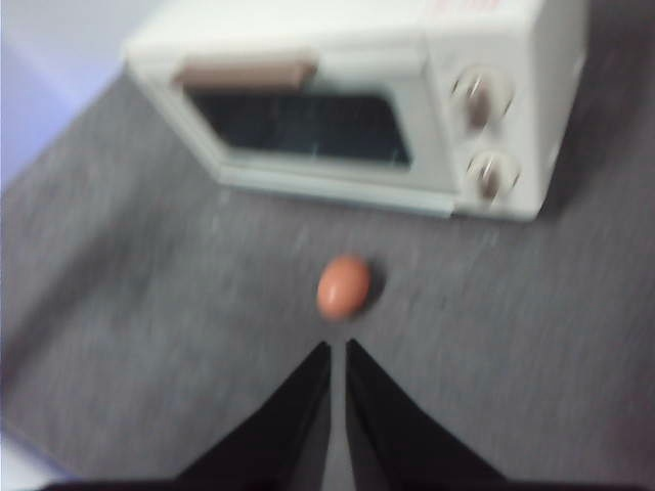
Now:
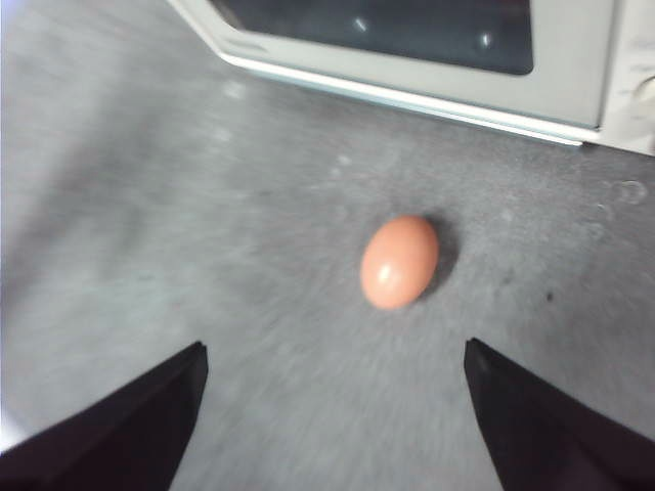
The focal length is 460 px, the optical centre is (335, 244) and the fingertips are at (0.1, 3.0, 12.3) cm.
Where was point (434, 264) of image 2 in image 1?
[367, 289]
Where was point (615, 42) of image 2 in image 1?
[447, 141]
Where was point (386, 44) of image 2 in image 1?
[331, 157]
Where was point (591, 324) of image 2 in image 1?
[469, 317]
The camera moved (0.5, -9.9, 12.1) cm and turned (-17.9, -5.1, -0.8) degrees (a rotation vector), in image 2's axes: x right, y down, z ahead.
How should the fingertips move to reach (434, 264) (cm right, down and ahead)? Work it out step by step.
Match in image 1: (367, 289)
Lens distortion: small
Without the rotation = (367, 289) rotated by (17.9, 5.1, 0.8) degrees = (410, 144)
Disparity in y = 144 − 264 = -120 px
Pixels from centre = 144 − 244 = -100 px
Depth = (focal length × move down − pixels from centre × move ahead) / disparity = (460 × (-9.9) − (-100) × 12.1) / (-120) = (-4554 − (-1210)) / (-120) = -3344 / (-120) = 27.9 cm
Right of the camera = (x − centre x) × depth / focal length = (434 − 335) × 27.9 / 460 = 6.0 cm
Down from the camera = (y − centre y) × depth / focal length = (264 − 244) × 27.9 / 460 = 1.2 cm
From the fingertips = (right, down, depth) − fingertips = (6.0, 1.2, 27.9) − (0.1, 3.0, 12.3) = (5.9, -1.8, 15.6) cm
Is that point where the fingertips would close? no
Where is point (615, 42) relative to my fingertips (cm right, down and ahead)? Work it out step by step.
Match in image 1: (447, 141)
Lens distortion: small
Without the rotation = (447, 141) rotated by (17.9, 5.1, 0.8) degrees = (513, -31)
Disparity in x = 513 − 615 = -102 px
Pixels from centre = 513 − 335 = 178 px
Depth = (focal length × move right − pixels from centre × move ahead) / disparity = (460 × 0.5 − 178 × 12.1) / (-102) = (230 − 2153.8) / (-102) = -1923.8 / (-102) = 18.9 cm
Right of the camera = (x − centre x) × depth / focal length = (615 − 335) × 18.9 / 460 = 11.5 cm
Down from the camera = (y − centre y) × depth / focal length = (42 − 244) × 18.9 / 460 = -8.3 cm
From the fingertips = (right, down, depth) − fingertips = (11.5, -8.3, 18.9) − (0.1, 3.0, 12.3) = (11.4, -11.3, 6.6) cm
Is that point where the fingertips would close? no
